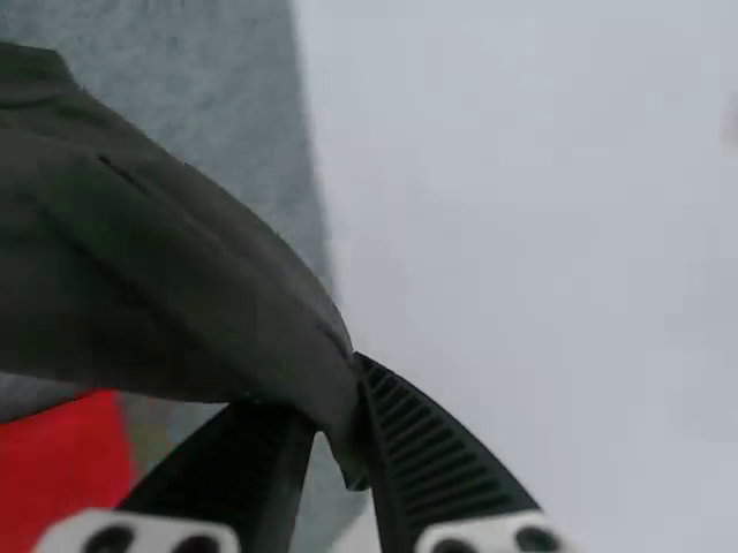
[request] Which is at a greater distance from the camera, the spot at pixel (x=102, y=439) or the spot at pixel (x=354, y=76)? Answer in a sentence.
[reply] For the spot at pixel (x=102, y=439) versus the spot at pixel (x=354, y=76), the deeper object is the spot at pixel (x=354, y=76).
[request] What's the camera's distance to the spot at pixel (x=491, y=304)? (in centimeters) Answer in a sentence.
[reply] The spot at pixel (x=491, y=304) appears at a camera distance of 47.2 centimetres.
[request] Give an estimate of the distance between the spot at pixel (x=141, y=422) and the spot at pixel (x=354, y=373). (in centimeters) Answer in a sentence.
[reply] The straight-line distance between the spot at pixel (x=141, y=422) and the spot at pixel (x=354, y=373) is 33.7 centimetres.
[request] Can you tell how far the spot at pixel (x=639, y=235) is from the camera? (in centimeters) Answer in a sentence.
[reply] From the look of it, the spot at pixel (x=639, y=235) is 38.4 centimetres from the camera.
[request] Between the spot at pixel (x=354, y=373) and the spot at pixel (x=141, y=422), what's closest to the camera? Answer in a sentence.
[reply] Looking at the spot at pixel (x=354, y=373) and the spot at pixel (x=141, y=422), what sits nearer the lens is the spot at pixel (x=354, y=373).
[request] If I'm looking through this camera, how far away is the spot at pixel (x=519, y=437)? (in centimeters) Answer in a sentence.
[reply] Looking through the camera, the spot at pixel (x=519, y=437) is about 51.0 centimetres away.
